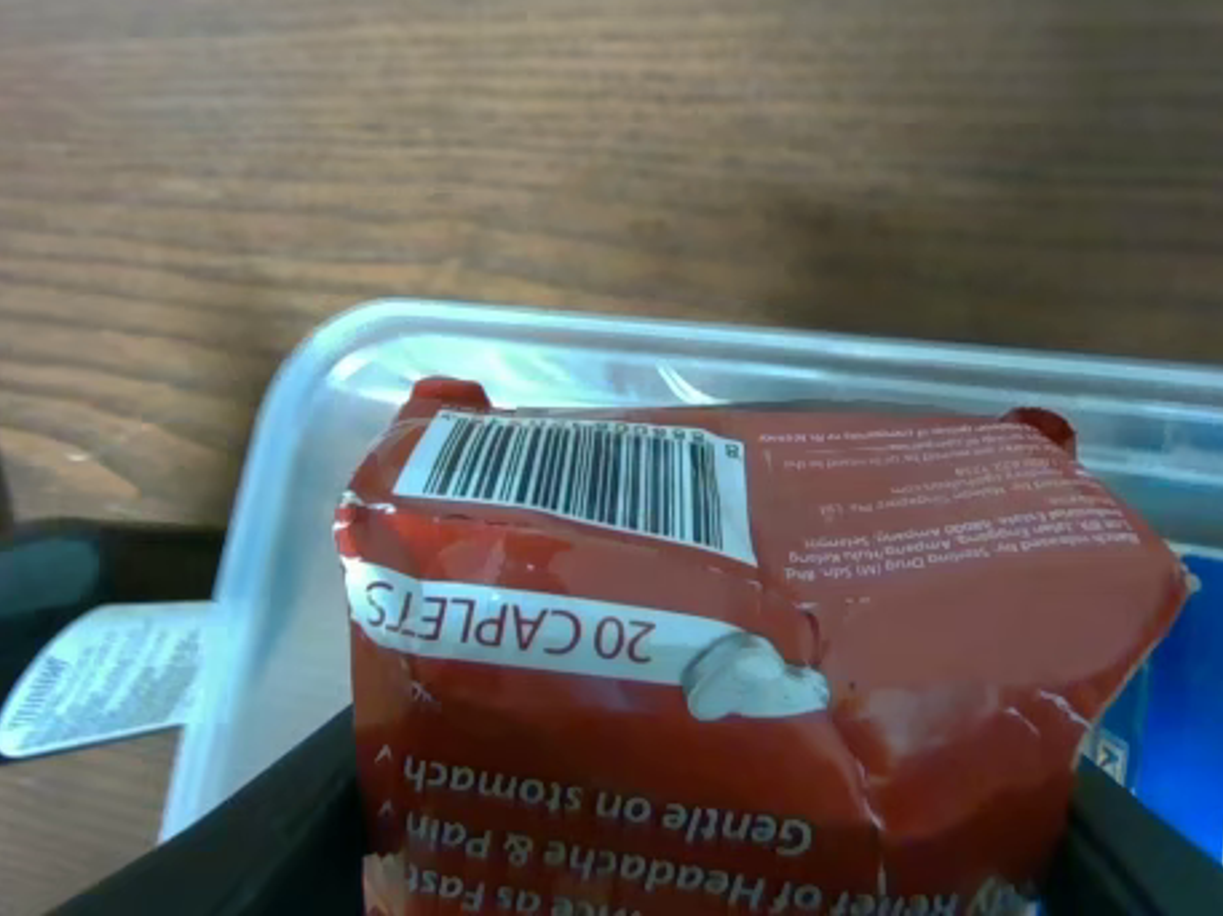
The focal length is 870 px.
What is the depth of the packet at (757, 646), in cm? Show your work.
Real span ≈ 6.3 cm
Edges: (351, 646), (1152, 646)
Apparent span = 1152 - 351 = 801 px
Depth = focal length * real span / apparent span = 870 * 6.3 / 801 = 6.8 cm
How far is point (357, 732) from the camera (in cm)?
6.8
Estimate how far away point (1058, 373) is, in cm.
18.0
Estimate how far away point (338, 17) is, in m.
0.247
